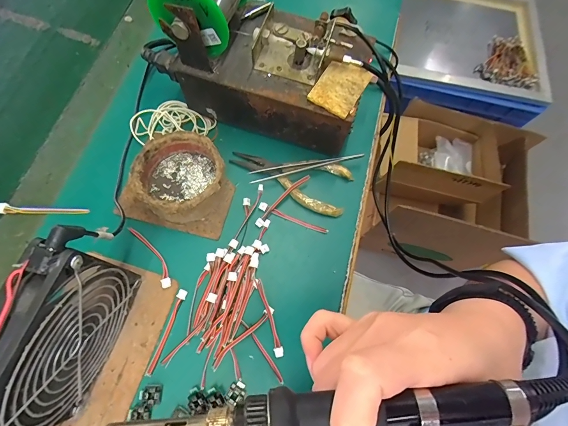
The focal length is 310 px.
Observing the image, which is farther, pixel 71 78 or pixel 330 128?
pixel 71 78

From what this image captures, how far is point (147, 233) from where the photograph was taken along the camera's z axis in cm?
31.3

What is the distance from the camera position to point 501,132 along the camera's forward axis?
0.847 metres

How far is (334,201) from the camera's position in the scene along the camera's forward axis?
1.128 ft

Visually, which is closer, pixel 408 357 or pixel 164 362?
pixel 408 357

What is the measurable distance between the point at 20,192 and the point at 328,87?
1.065ft

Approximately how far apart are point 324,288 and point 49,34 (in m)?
0.454

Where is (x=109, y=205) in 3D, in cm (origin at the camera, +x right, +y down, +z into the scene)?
(-17.8, -0.8, 31.8)

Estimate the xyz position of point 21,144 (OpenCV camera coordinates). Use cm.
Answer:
(-28.6, -7.5, 34.1)

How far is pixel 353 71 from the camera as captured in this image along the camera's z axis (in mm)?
301

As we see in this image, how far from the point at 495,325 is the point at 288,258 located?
0.182 meters

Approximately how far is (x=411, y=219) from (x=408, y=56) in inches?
24.23

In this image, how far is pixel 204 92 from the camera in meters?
0.317

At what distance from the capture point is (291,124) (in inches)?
12.63

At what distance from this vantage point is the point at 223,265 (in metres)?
0.298

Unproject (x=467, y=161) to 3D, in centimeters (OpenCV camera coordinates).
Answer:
(52.4, -14.8, 89.4)

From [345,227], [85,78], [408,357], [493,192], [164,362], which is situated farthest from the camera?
[493,192]

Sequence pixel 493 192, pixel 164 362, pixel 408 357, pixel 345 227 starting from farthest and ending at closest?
pixel 493 192 > pixel 345 227 > pixel 164 362 > pixel 408 357

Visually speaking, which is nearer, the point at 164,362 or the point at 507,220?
the point at 164,362

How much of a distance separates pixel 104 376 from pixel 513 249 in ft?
1.267

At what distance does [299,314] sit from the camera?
0.299 metres

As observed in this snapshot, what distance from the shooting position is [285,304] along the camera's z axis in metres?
0.301

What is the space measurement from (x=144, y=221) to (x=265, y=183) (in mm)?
129
